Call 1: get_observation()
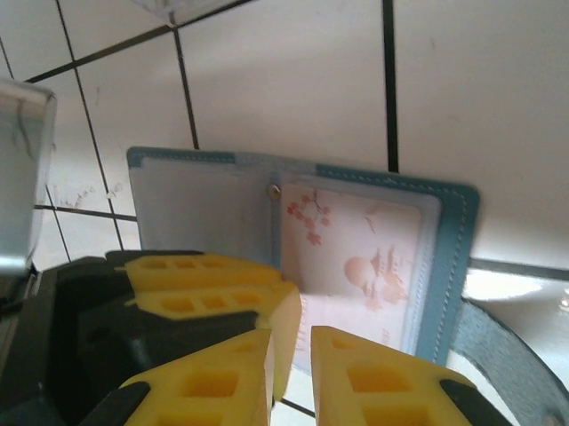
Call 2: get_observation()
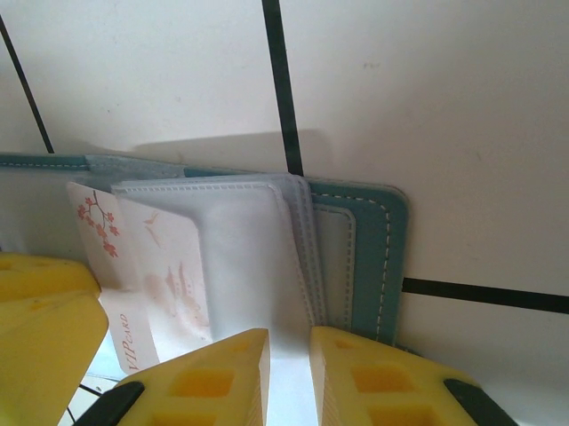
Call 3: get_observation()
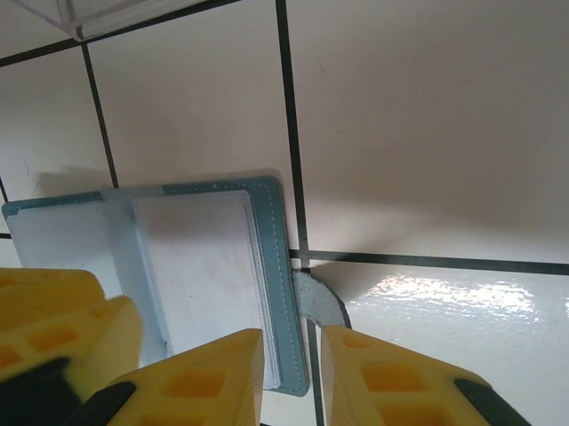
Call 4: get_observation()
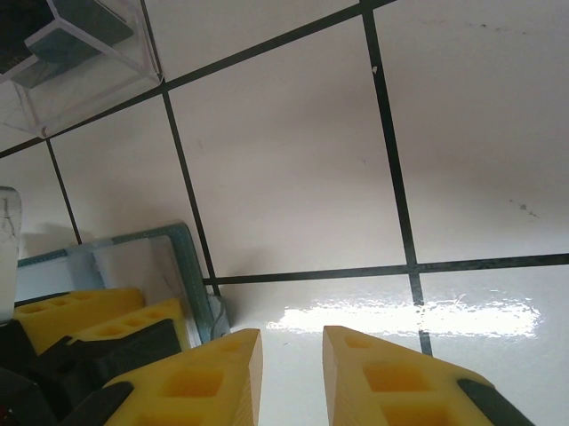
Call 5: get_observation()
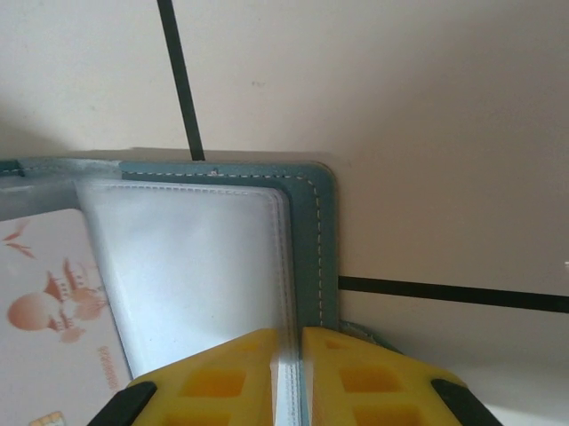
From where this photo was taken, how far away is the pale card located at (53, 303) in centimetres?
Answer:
9.7
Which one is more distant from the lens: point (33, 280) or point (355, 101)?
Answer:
point (33, 280)
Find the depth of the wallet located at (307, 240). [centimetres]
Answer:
8.1
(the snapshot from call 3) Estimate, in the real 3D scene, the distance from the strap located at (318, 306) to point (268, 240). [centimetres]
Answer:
3.5
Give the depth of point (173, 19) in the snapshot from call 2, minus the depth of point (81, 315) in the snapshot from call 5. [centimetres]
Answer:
-2.1
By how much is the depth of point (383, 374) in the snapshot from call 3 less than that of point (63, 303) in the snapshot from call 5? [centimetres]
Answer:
2.9
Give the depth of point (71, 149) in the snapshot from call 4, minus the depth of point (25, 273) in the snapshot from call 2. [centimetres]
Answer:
9.4
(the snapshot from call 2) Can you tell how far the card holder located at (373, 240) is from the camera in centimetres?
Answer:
7.7
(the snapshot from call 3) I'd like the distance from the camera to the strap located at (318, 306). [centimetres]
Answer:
14.8
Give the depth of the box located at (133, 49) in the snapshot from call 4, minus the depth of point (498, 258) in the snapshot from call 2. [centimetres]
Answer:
10.1
